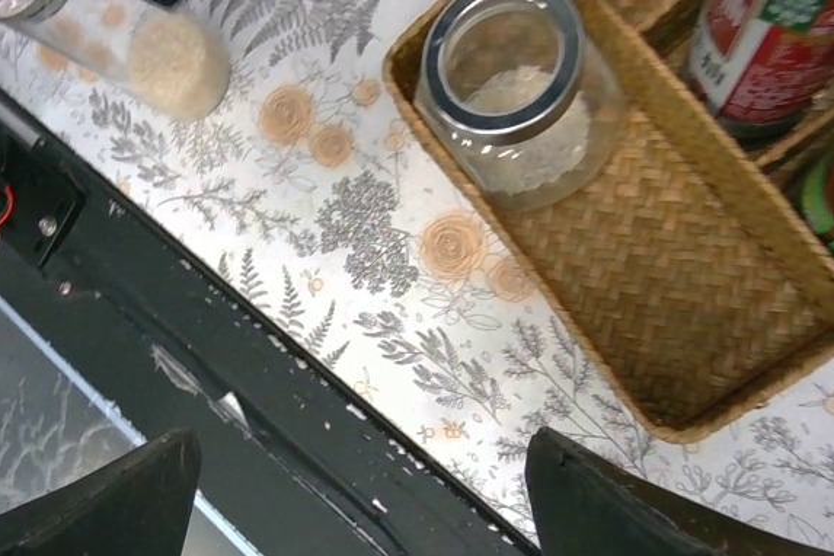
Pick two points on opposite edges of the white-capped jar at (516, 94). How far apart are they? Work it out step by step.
Actual size ~ 7.4 cm
Opposite edges: (441, 139), (595, 48)
Size in the image = sqrt((595 - 441)**2 + (139 - 48)**2) = 179 px
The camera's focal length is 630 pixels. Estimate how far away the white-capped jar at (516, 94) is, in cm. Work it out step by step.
Depth = focal length * actual size / size in the image = 630 * 7.4 / 179 = 26.0 cm
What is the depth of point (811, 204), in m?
0.26
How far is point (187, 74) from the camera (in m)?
0.40
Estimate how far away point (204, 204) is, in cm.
43.9
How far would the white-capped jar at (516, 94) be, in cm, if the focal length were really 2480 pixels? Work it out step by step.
Depth = focal length * actual size / size in the image = 2480 * 7.4 / 179 = 102.5 cm
